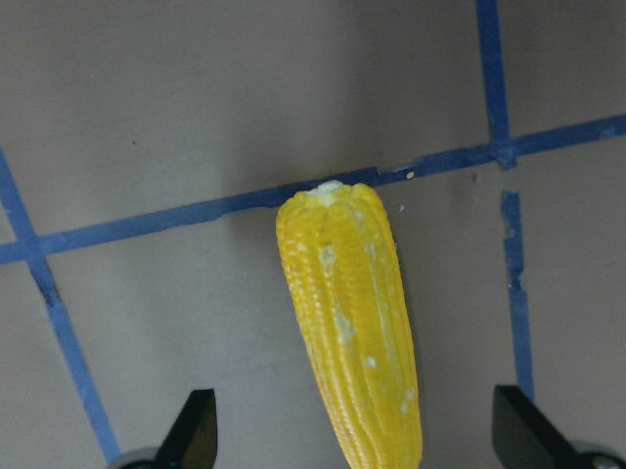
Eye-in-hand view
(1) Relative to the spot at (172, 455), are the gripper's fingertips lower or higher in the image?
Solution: higher
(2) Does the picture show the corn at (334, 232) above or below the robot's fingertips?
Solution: above
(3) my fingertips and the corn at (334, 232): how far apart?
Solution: 6.4 centimetres
